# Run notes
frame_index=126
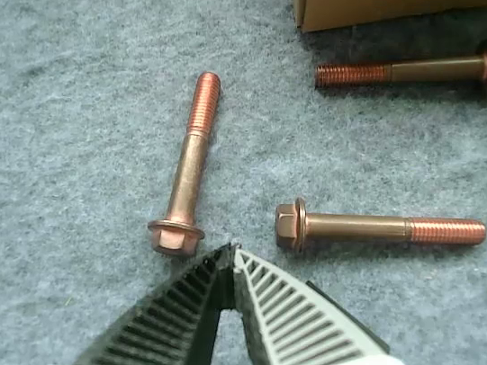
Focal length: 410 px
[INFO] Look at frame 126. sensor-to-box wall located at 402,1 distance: 0.168 m.
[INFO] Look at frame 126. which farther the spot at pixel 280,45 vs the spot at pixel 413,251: The spot at pixel 280,45.
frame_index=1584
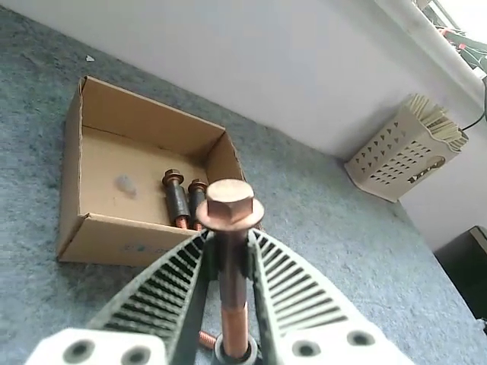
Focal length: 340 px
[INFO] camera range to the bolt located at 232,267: 0.118 m.
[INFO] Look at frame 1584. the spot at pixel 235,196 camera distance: 0.106 m.
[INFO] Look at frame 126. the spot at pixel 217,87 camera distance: 0.167 m.
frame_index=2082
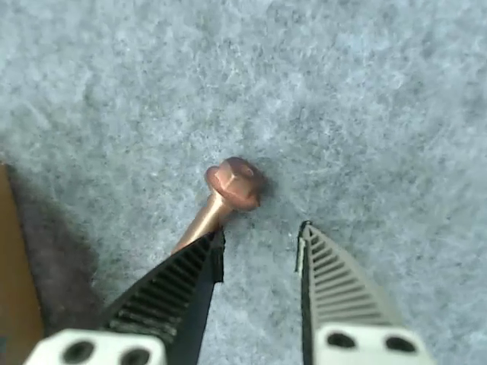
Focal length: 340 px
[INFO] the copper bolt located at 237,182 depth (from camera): 0.111 m.
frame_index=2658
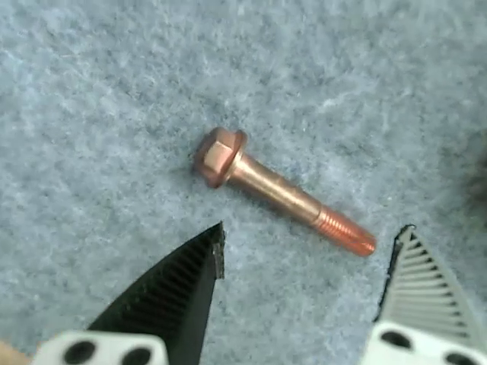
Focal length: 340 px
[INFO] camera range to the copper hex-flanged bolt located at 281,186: 0.118 m.
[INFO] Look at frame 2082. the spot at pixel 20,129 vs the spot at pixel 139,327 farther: The spot at pixel 20,129.
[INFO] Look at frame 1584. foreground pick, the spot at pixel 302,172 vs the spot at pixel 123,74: The spot at pixel 123,74.
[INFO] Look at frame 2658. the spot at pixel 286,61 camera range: 0.108 m.
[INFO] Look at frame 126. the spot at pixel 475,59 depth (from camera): 0.154 m.
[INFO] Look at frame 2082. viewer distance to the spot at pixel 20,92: 0.113 m.
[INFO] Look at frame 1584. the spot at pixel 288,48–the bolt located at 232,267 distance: 0.430 m.
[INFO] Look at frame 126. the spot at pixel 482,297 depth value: 0.141 m.
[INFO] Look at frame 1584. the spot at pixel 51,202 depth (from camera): 0.254 m.
